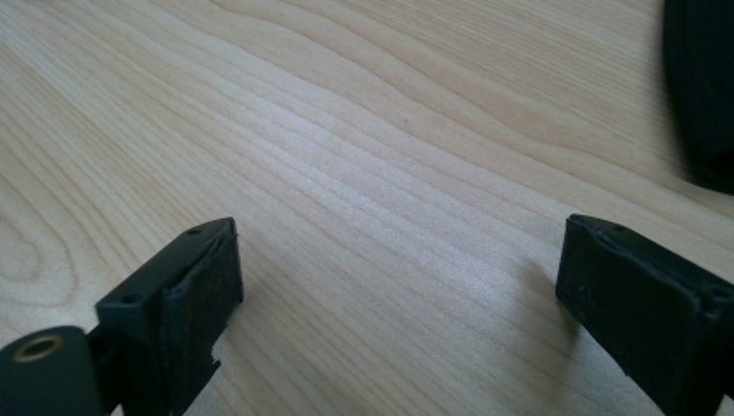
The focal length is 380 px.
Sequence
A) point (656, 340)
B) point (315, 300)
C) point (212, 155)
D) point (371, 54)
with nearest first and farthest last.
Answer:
1. point (656, 340)
2. point (315, 300)
3. point (212, 155)
4. point (371, 54)

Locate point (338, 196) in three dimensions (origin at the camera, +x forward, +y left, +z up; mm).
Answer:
(115, 9, 3)

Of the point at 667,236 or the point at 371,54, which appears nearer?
the point at 667,236

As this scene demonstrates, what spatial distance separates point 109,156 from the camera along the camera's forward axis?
0.398 feet

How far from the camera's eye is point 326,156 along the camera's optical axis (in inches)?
4.80

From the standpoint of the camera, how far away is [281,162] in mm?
121

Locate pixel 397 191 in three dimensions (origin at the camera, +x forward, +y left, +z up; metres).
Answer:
(0.116, -0.009, 0.005)

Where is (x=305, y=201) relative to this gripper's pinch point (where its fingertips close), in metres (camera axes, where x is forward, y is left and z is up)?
(0.002, 0.027, 0.008)

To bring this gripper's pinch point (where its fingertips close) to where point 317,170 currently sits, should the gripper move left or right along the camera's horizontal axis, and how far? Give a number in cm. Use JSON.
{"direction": "left", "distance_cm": 2.4}

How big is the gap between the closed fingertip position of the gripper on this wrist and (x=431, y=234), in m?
0.011

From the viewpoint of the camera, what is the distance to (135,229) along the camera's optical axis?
0.110 metres

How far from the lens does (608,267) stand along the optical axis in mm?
71

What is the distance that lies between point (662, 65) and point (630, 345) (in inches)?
4.96

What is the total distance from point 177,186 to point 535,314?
110mm

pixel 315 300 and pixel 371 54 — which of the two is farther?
pixel 371 54

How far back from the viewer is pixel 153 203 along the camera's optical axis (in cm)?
11.4

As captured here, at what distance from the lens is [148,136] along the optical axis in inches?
4.94

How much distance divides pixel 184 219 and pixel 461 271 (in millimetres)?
82

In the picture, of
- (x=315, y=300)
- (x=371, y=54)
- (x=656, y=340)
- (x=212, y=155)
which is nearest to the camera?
(x=656, y=340)

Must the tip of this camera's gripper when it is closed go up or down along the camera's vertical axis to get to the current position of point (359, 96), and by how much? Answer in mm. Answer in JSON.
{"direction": "up", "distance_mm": 46}

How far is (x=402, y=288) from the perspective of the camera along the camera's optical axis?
0.101 m

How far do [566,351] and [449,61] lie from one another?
10.6cm

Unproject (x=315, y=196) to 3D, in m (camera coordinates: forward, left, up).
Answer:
(0.115, 0.015, 0.003)

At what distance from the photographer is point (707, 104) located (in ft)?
0.385

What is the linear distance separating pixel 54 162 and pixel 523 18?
0.595 feet
